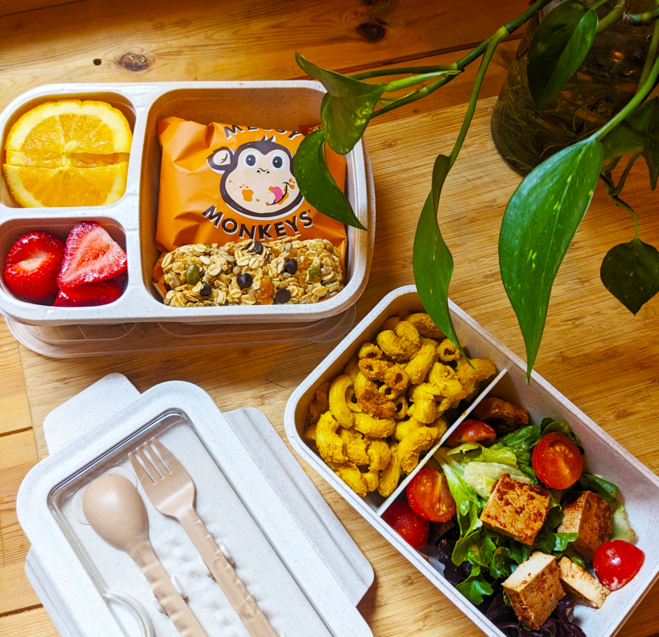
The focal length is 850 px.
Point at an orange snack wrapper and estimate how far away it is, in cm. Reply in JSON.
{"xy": [236, 187], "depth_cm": 46.2}
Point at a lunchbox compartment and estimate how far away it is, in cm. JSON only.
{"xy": [239, 114], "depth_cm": 47.6}
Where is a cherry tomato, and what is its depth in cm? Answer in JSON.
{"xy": [556, 461], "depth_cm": 41.2}
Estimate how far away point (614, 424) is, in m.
0.455
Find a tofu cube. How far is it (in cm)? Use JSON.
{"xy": [534, 589], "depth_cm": 39.3}
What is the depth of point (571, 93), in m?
0.400
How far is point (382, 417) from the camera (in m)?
0.430
